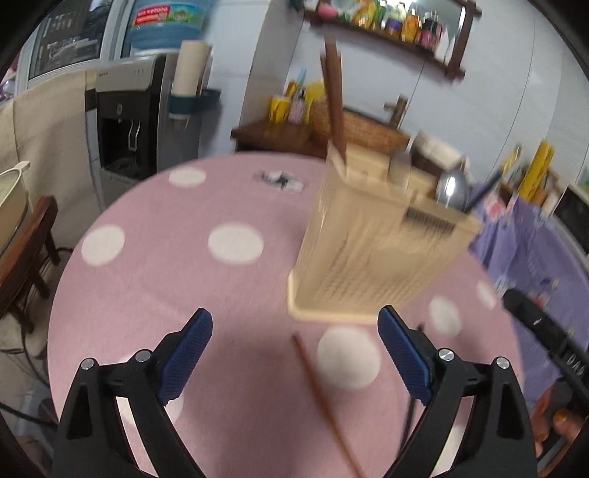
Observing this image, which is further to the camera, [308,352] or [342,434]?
[308,352]

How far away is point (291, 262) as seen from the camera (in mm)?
277

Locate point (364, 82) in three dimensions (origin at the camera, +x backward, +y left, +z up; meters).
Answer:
(-0.795, -0.318, 0.748)

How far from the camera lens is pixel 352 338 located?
0.22 metres

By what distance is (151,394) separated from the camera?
4.6 cm

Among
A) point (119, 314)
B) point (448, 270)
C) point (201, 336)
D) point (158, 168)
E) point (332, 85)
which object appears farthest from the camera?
point (158, 168)

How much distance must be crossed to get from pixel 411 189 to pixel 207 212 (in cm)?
26.3

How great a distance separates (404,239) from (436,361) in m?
0.10

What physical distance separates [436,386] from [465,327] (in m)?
0.32

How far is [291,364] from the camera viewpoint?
18.3 centimetres

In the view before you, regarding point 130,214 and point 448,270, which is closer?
point 130,214

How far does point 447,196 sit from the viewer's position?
16.7cm

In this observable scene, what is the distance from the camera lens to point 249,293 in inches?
9.00

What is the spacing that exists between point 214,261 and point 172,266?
49 mm

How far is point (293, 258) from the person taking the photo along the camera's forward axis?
283mm

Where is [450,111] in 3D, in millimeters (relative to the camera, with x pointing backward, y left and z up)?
(-743, -742, 650)

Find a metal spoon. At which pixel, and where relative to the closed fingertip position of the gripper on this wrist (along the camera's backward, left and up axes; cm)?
(451, 189), offset (-3.4, -14.2, 8.6)

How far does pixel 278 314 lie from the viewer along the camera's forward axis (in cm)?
21.9
